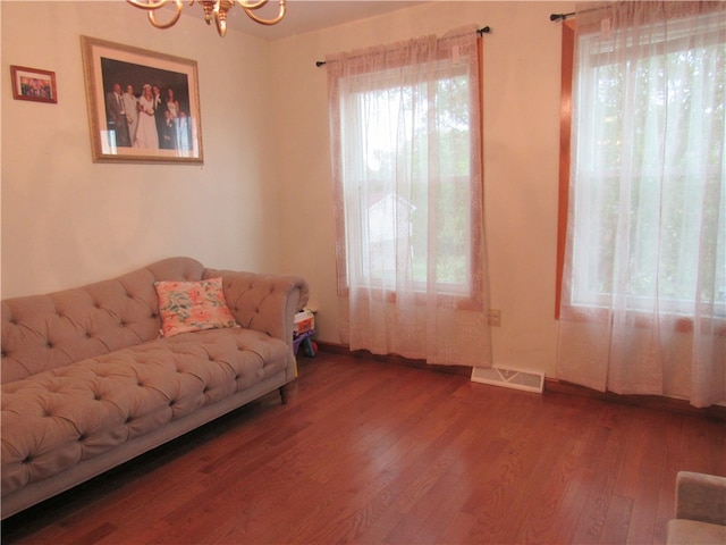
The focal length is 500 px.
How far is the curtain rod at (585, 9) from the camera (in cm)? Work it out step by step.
Edge pixels: (549, 20), (609, 2)
Real size ~ 34.8 cm
Apparent size = sqrt((609 - 549)**2 + (20 - 2)**2) = 63 px
Depth = focal length * real size / apparent size = 500 * 34.8 / 63 = 276.2 cm
